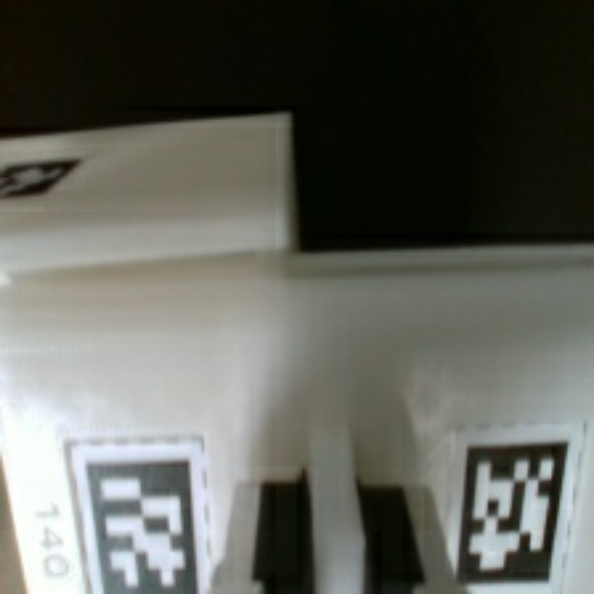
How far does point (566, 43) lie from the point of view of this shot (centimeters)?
Around 11.8 cm
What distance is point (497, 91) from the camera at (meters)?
Around 0.121 m
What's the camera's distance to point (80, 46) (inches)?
Around 4.8 in
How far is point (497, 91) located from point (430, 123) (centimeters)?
Around 1.9 cm
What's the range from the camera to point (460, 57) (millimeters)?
Around 120 mm
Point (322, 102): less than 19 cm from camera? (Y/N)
Y
